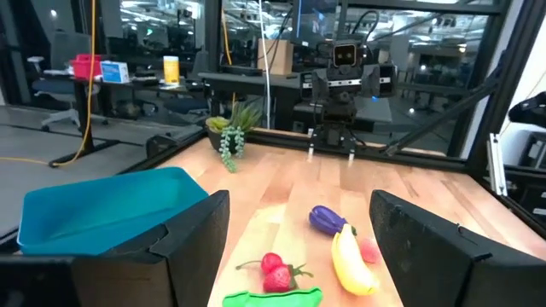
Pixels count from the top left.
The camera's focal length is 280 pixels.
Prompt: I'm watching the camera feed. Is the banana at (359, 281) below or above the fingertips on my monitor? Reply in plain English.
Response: The banana at (359, 281) appears below the fingertips in the image.

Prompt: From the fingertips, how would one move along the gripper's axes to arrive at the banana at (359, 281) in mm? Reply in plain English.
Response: In the end effector's own frame, reaching the banana takes a move of 75 millimetres right, 160 millimetres down and 123 millimetres forward.

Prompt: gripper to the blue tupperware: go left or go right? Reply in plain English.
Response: The blue tupperware is positioned to the gripper's left.

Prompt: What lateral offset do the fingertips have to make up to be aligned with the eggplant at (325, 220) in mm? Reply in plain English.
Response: The TCP must translate sideways to align with the eggplant at (325, 220), by 61 millimetres right.

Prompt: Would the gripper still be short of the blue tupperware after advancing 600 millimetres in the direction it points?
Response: no

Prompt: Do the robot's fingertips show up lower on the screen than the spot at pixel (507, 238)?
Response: No.

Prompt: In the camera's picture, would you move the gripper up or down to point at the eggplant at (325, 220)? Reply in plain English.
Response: Seen from the hand camera, aiming at the eggplant at (325, 220) calls for a shift down.

